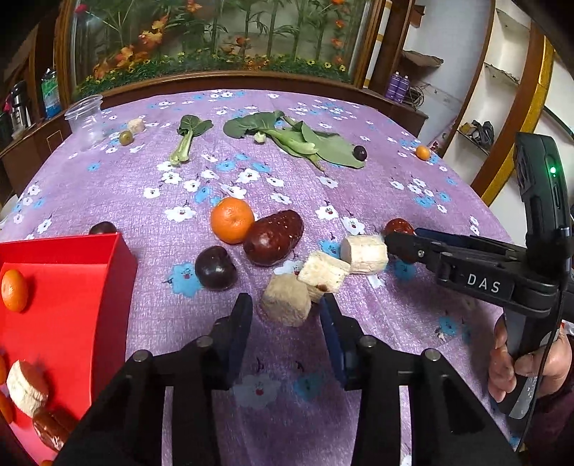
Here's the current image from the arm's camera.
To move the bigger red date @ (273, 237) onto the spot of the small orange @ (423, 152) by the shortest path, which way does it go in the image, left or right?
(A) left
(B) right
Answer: B
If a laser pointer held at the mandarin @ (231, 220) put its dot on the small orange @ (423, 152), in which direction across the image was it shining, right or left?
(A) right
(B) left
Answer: A
